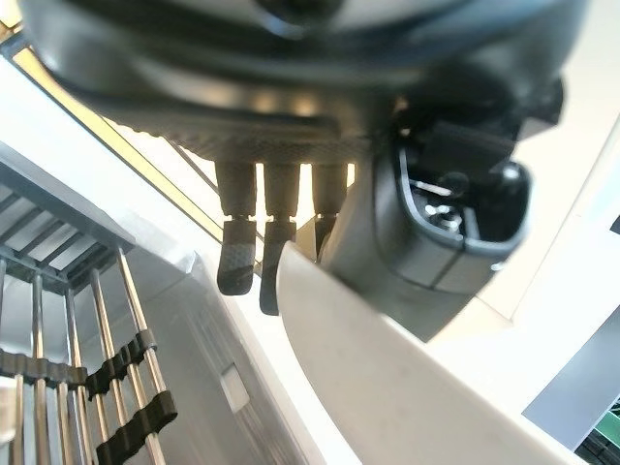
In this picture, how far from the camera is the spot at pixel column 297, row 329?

Around 79 mm.

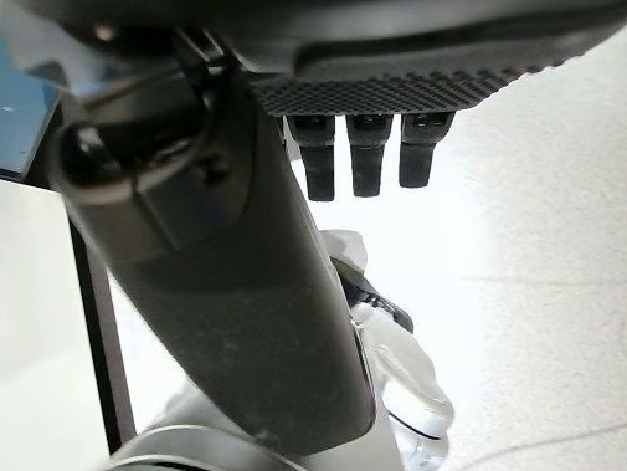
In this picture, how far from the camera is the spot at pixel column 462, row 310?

Around 589 mm.

